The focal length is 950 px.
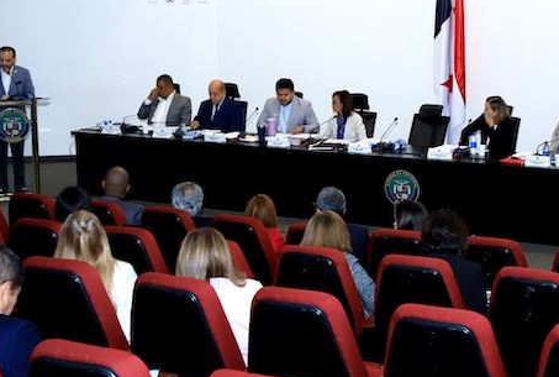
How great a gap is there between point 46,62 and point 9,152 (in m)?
1.41

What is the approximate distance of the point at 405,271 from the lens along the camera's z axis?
11.9ft

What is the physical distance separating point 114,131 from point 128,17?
9.64 ft

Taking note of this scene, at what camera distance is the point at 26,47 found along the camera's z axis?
11.8 m

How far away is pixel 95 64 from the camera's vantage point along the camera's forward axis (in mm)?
11914

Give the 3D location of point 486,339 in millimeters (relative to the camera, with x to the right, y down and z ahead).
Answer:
(573, 417, 2594)

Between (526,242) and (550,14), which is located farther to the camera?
(550,14)

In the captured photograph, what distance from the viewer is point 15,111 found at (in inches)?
358

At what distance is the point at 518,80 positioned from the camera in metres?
10.1

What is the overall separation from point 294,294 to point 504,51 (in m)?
7.88

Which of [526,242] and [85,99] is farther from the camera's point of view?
[85,99]

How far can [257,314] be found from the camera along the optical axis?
9.66 ft

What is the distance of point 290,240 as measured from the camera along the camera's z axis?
5.28 m

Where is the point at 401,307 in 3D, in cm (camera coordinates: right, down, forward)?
(35, 34, 272)

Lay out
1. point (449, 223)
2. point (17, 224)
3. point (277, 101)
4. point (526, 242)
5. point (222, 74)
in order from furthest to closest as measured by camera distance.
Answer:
1. point (222, 74)
2. point (277, 101)
3. point (526, 242)
4. point (17, 224)
5. point (449, 223)

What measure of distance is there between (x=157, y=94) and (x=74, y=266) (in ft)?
21.8

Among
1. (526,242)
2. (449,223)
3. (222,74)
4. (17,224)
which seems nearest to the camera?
(449,223)

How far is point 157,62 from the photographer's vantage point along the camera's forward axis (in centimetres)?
1184

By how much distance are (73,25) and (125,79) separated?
909 millimetres

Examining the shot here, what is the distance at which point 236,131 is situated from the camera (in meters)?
9.20

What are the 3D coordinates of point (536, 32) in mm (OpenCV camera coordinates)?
(2757, -1671, 9941)

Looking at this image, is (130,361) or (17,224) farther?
(17,224)

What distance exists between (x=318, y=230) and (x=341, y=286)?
493 mm
